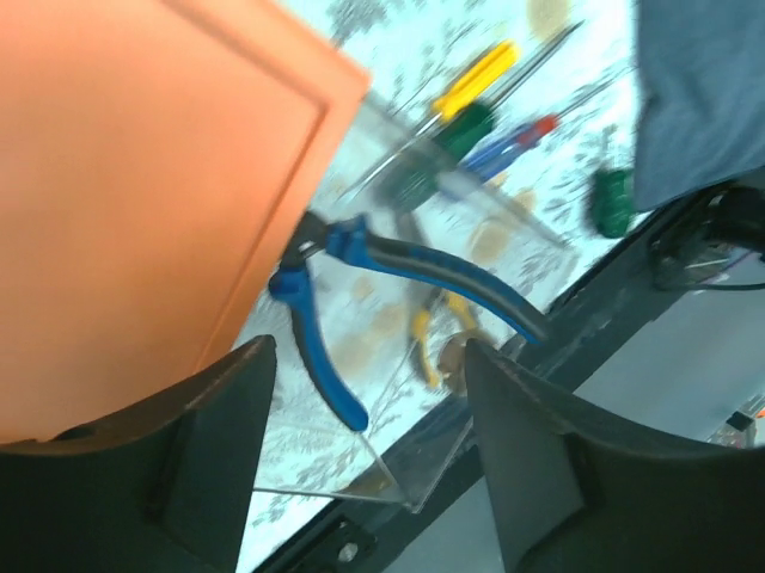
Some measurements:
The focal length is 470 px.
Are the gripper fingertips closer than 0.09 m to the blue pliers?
yes
